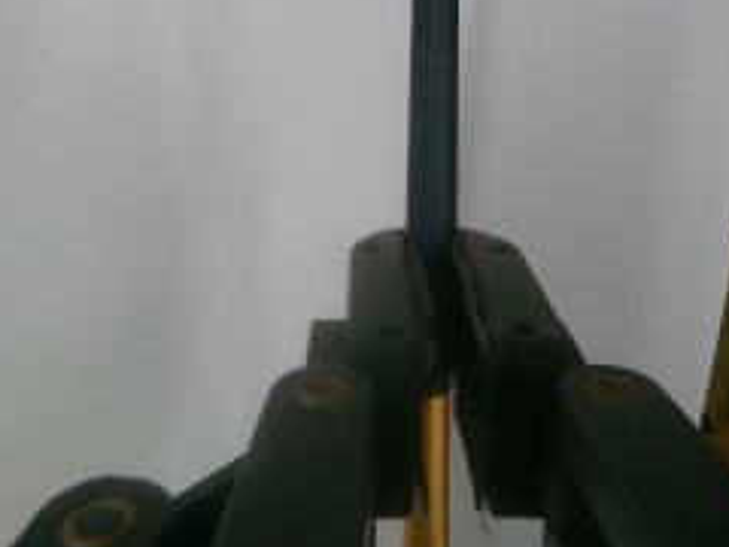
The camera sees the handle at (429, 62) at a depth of 96 mm.
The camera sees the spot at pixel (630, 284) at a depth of 186 mm.
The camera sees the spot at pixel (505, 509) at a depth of 80 mm.
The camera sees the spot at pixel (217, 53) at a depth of 182 mm.
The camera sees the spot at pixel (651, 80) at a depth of 193 mm.
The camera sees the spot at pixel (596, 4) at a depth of 195 mm.
